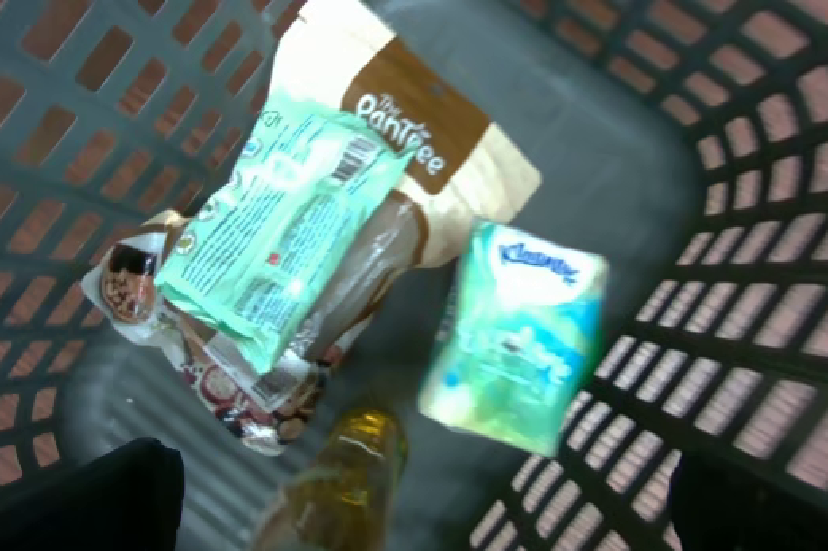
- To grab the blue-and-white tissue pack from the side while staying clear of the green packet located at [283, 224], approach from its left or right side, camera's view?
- Right
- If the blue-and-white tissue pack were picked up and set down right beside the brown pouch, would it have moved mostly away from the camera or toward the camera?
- Away from the camera
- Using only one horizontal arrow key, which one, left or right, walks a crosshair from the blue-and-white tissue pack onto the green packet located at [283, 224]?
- Left
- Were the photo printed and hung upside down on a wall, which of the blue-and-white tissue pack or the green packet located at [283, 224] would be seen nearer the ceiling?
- The blue-and-white tissue pack
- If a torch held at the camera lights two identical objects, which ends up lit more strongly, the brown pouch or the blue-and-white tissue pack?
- The blue-and-white tissue pack
